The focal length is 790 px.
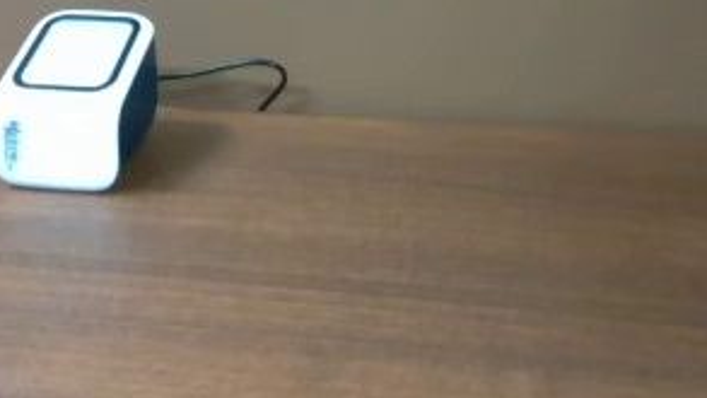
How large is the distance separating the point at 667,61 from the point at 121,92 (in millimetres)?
403

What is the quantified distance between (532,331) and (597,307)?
0.143 feet

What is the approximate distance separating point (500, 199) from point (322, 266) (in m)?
0.141

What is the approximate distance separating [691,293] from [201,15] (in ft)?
1.323

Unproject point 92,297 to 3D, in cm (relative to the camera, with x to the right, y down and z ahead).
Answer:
(-13.9, 5.2, 42.3)

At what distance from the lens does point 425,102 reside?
2.062 ft

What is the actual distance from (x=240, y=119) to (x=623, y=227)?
0.998 ft

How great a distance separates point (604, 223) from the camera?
50.0cm

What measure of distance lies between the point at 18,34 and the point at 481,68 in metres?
0.377

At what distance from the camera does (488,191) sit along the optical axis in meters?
0.532

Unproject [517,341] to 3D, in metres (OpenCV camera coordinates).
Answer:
(0.082, 0.071, 0.398)

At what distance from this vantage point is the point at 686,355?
39.2cm

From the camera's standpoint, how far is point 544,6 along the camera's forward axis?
580 mm

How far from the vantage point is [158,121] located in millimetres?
619

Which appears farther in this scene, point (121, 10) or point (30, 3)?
point (30, 3)

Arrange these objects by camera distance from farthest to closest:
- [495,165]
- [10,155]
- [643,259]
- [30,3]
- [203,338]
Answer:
[30,3]
[495,165]
[10,155]
[643,259]
[203,338]

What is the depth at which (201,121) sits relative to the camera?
0.621 m

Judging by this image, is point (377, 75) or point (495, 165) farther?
point (377, 75)

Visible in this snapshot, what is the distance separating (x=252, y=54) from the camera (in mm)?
622

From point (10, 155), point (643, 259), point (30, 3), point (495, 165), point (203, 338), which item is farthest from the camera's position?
point (30, 3)

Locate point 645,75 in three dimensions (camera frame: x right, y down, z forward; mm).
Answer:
(227, -96, 601)

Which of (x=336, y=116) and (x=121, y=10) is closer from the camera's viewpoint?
(x=121, y=10)

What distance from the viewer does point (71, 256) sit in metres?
0.454
